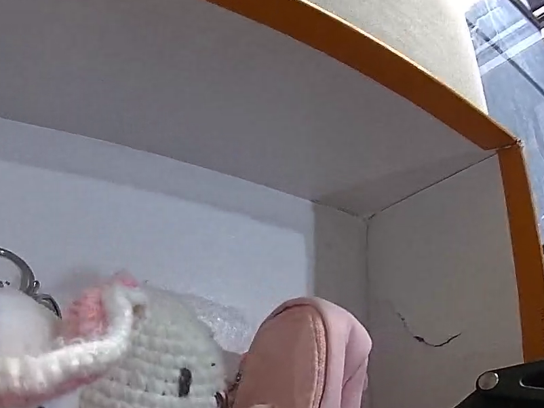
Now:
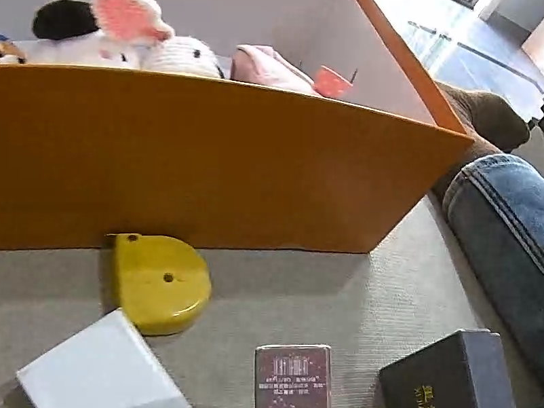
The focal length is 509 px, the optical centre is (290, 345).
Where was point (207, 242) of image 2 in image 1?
out of view
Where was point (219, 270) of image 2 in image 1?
out of view
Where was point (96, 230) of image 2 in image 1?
out of view
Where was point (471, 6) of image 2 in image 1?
[539, 26]
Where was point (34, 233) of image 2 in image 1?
out of view
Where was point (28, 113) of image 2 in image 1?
out of view
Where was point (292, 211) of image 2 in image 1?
out of view
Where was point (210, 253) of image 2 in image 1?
out of view
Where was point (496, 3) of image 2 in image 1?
out of view
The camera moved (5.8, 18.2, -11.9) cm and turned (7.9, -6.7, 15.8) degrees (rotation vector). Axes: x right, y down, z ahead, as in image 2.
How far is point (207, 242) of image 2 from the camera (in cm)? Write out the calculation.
Same point in image 1: out of view, so can't triangulate
Depth ≈ 27.4 cm
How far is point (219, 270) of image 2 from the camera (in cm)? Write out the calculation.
Same point in image 1: out of view, so can't triangulate
Depth ≈ 28.1 cm
